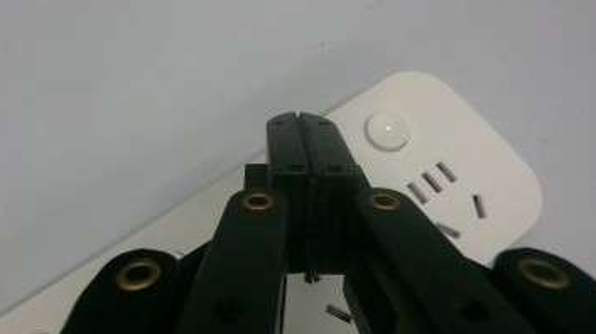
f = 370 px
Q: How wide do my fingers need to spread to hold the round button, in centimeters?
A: My estimate is 1.6 cm.
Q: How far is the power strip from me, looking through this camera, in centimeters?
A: About 12.2 cm from the camera.
